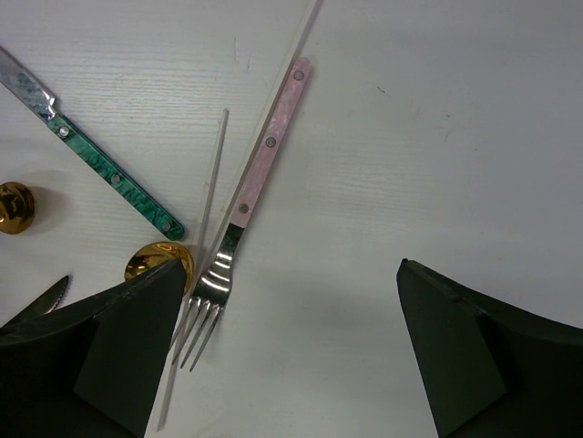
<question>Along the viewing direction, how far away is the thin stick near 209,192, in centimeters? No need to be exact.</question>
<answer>24 centimeters</answer>
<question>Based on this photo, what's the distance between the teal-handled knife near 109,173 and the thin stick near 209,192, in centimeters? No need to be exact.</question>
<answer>7 centimeters</answer>
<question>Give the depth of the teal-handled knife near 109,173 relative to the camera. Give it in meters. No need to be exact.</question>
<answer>0.24 meters</answer>
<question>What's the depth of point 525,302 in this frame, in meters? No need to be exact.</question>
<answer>0.24 meters</answer>
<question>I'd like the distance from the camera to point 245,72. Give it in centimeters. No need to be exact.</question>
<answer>24 centimeters</answer>
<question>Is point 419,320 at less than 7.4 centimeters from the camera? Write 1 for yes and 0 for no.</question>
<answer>0</answer>
